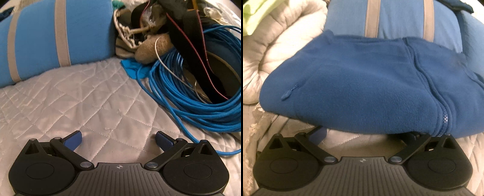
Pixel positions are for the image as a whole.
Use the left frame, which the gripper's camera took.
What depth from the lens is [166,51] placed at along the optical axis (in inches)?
9.16

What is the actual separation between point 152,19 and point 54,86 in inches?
12.98

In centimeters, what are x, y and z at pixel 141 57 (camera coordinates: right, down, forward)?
(6.1, -12.8, 27.8)

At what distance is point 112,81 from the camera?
247mm

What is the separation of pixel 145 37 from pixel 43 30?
332 millimetres

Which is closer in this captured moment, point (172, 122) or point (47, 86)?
point (172, 122)

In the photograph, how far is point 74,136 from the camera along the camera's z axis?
0.352 ft

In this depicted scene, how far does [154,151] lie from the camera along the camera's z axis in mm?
122

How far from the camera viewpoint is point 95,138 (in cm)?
13.5

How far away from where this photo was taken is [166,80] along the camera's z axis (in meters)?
0.22

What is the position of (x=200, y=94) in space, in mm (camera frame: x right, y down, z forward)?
(172, -25, 193)

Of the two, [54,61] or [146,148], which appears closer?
[146,148]

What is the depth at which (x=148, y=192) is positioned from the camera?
37 mm

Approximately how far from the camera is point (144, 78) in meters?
0.26

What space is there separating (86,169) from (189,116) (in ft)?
0.52

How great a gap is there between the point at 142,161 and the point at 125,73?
0.22 meters

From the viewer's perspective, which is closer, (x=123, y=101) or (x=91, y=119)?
(x=91, y=119)
